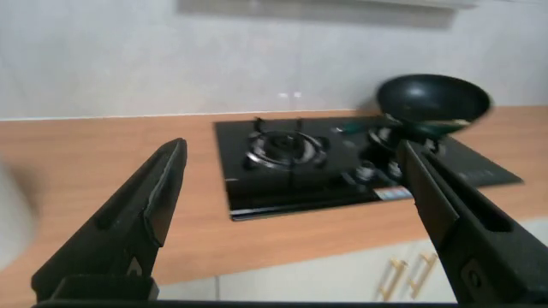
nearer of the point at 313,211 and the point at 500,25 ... the point at 313,211
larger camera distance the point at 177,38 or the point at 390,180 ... the point at 177,38
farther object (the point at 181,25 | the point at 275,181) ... the point at 181,25
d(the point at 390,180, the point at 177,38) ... 26.9 inches
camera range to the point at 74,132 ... 27.1 inches
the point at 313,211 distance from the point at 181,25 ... 24.5 inches
